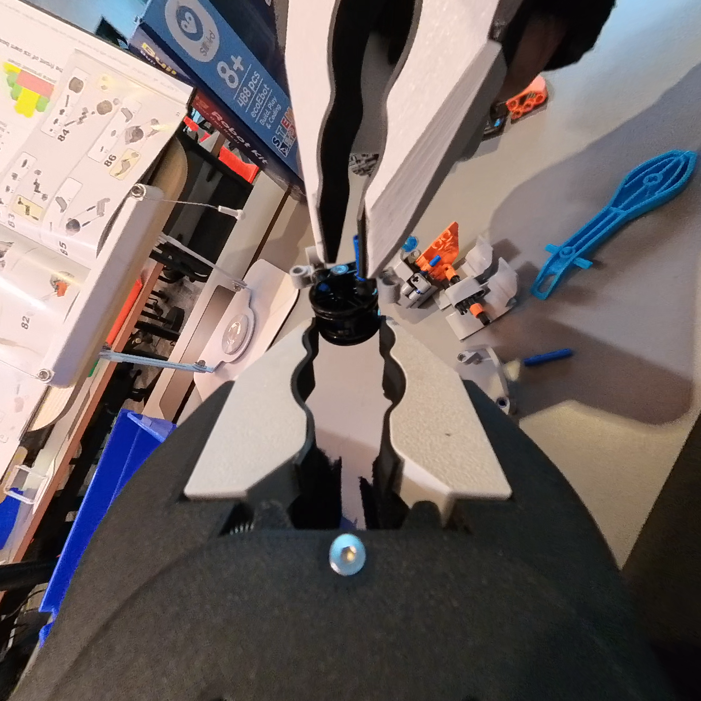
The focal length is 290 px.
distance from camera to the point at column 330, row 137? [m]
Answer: Approximately 0.10 metres.
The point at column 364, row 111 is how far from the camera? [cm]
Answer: Approximately 11 centimetres.
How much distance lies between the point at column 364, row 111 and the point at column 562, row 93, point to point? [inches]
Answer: Approximately 9 inches.
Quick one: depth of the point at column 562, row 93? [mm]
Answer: Approximately 223 millimetres.
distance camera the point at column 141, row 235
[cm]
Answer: Approximately 29 centimetres.
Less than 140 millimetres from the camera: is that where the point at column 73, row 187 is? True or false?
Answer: False.
